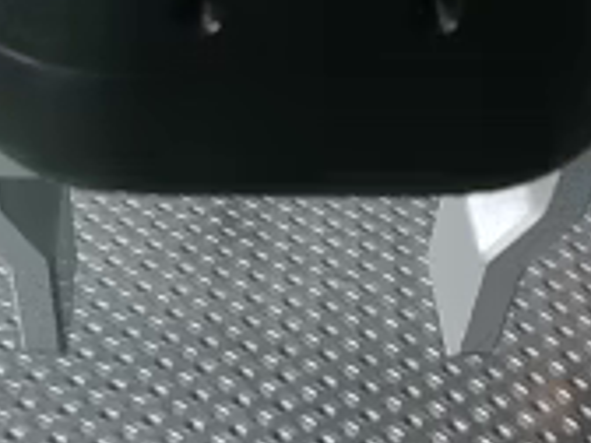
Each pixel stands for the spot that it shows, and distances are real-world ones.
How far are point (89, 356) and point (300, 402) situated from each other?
0.11 meters

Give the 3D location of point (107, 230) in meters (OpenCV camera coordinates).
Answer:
(-0.108, 0.005, 0.609)

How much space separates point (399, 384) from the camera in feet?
1.71

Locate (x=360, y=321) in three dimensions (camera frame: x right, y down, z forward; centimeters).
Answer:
(3.4, 5.2, 56.0)

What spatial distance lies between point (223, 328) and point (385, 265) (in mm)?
110

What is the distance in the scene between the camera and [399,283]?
1.939 feet

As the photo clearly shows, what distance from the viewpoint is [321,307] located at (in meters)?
0.57

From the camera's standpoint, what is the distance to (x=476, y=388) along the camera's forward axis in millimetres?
530

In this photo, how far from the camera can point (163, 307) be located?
55.4 centimetres

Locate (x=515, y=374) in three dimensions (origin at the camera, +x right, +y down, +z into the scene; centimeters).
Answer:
(10.7, 7.6, 53.7)

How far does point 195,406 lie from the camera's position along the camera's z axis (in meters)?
0.49

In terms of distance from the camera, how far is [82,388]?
497 mm

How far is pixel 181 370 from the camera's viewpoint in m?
0.52

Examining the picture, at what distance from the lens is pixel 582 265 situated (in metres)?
0.62

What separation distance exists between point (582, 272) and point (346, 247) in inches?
5.12
